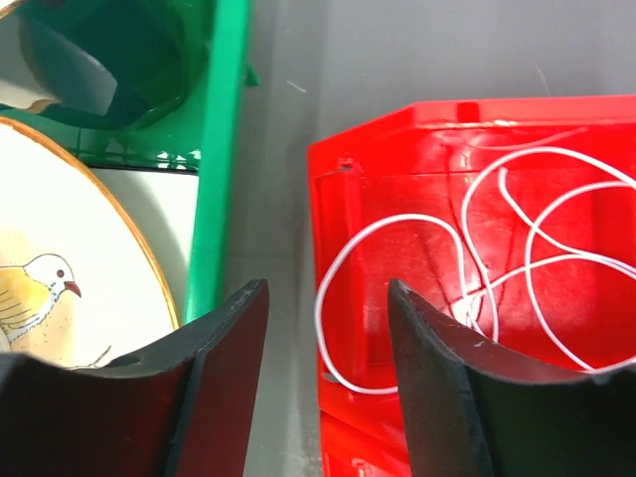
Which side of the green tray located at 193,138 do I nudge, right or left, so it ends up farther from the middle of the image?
right
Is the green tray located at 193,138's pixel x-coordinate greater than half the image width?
no
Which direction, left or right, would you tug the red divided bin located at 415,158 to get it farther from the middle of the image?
right
